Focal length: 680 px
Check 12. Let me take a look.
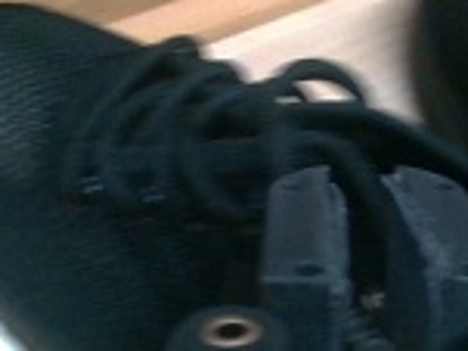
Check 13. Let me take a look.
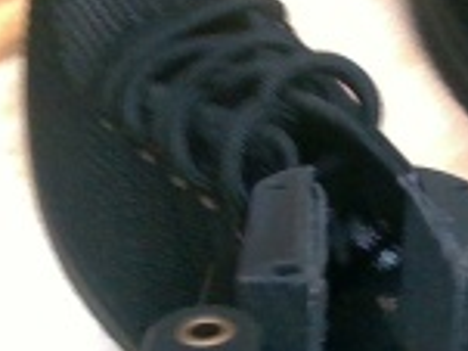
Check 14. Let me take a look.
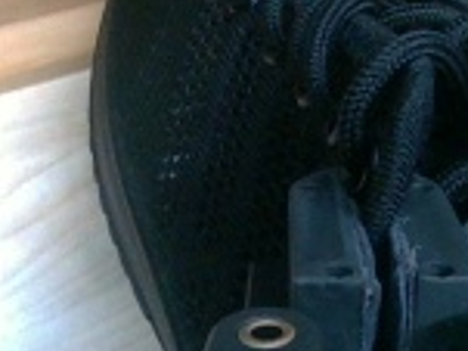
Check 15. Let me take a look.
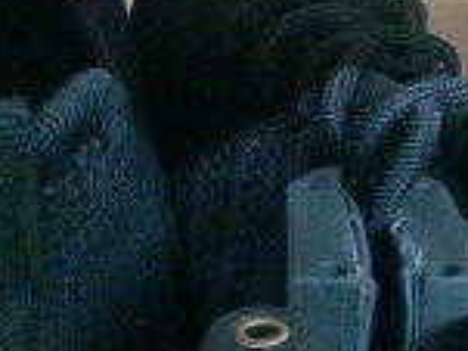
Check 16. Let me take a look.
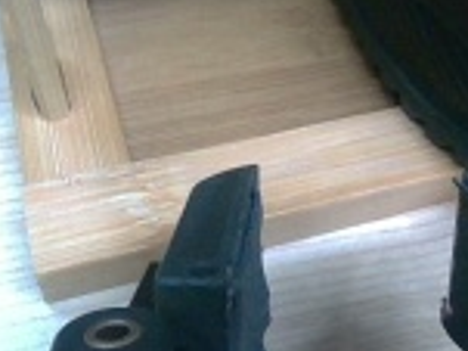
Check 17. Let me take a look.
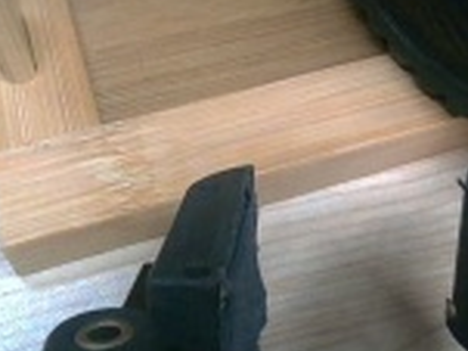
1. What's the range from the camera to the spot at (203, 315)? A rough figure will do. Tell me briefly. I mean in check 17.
The spot at (203, 315) appears at a camera distance of 7 centimeters.
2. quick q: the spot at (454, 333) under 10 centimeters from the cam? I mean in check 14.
Yep
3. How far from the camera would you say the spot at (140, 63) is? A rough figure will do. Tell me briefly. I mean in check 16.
The z-distance from the camera to the spot at (140, 63) is 16 centimeters.
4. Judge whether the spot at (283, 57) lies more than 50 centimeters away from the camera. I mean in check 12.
Nope
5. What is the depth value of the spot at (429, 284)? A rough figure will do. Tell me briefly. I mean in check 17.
The spot at (429, 284) sits 11 centimeters from the camera.
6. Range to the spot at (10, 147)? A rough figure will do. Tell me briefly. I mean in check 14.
The camera is separated from the spot at (10, 147) by 23 centimeters.
